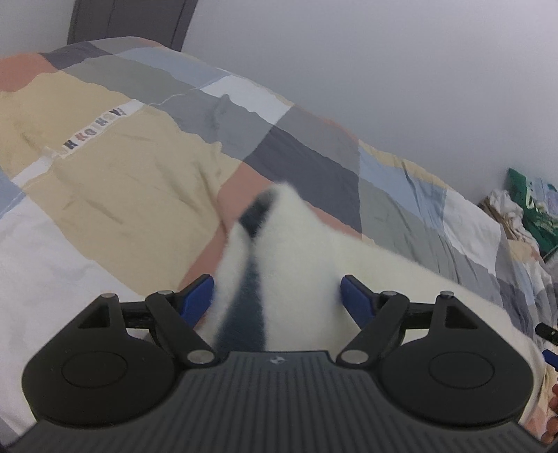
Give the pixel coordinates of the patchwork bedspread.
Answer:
(115,181)

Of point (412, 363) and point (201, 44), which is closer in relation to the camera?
point (412, 363)

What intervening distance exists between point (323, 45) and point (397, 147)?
54.9 cm

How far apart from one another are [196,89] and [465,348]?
55.7 centimetres

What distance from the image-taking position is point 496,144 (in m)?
0.88

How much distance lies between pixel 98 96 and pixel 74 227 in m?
0.28

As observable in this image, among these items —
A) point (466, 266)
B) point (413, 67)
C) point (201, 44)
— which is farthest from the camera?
point (201, 44)

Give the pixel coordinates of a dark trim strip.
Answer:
[249, 279]

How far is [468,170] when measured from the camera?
1007mm

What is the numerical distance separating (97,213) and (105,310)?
161 mm

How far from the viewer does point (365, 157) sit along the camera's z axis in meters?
0.56

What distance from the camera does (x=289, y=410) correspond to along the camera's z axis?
0.142 ft

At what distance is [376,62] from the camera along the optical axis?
86.5 centimetres

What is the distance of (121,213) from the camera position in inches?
8.46

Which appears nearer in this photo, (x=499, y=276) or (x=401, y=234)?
(x=401, y=234)

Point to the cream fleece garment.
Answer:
[307, 265]

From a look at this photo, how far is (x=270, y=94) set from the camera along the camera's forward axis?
1.958 ft

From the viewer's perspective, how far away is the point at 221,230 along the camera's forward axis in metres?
0.26

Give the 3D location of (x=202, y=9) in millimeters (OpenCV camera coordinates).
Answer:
(-340, -937, 852)

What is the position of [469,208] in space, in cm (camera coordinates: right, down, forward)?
(45.5, -2.5, 50.1)
